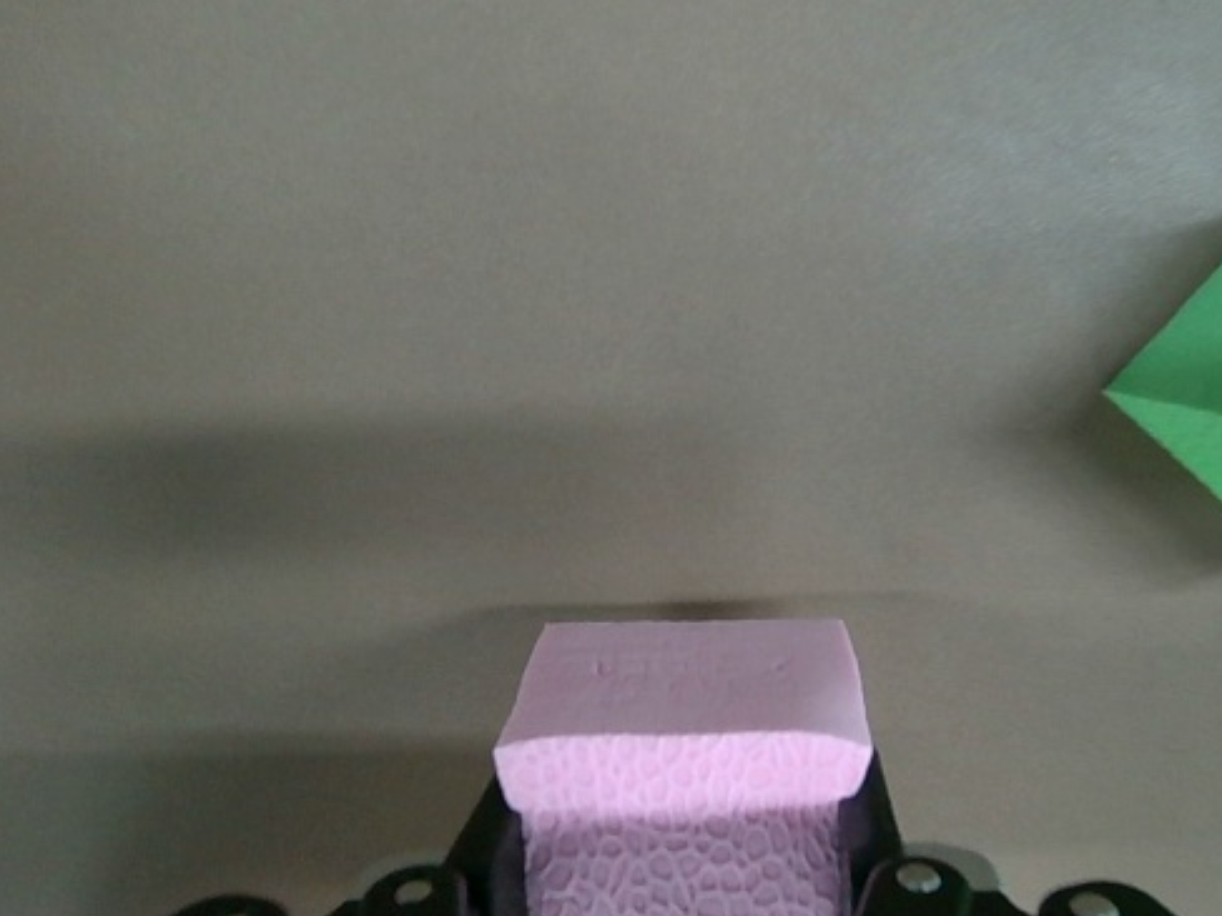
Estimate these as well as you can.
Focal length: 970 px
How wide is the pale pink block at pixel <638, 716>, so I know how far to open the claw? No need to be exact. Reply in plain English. My estimate is 5 centimeters.
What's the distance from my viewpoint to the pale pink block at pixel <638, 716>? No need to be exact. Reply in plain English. Roughly 14 centimeters from the viewpoint.
